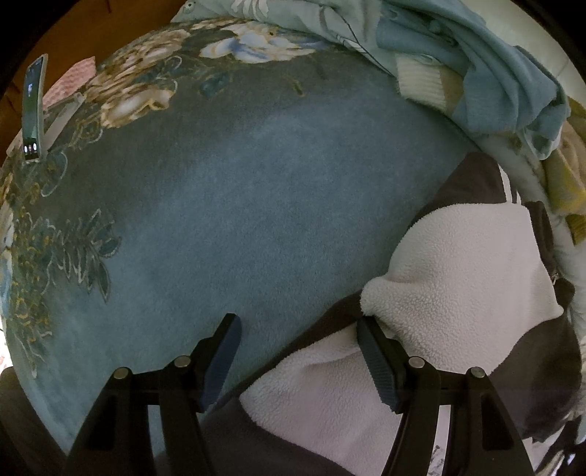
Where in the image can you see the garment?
[451, 293]

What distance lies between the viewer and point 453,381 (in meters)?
0.061

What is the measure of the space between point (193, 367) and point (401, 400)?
0.251 ft

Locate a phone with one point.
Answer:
(33, 109)

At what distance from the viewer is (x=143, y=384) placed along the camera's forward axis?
0.061 m

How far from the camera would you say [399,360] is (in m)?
0.074

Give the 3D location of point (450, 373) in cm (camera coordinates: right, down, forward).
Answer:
(6.3, 4.8, 6.5)

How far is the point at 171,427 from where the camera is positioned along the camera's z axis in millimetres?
42

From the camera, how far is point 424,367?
67 mm

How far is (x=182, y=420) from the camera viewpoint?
0.152 feet

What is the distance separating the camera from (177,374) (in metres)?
0.067

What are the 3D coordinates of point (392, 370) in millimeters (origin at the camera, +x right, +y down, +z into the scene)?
(36, 43, 69)

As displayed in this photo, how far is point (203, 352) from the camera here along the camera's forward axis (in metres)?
0.082
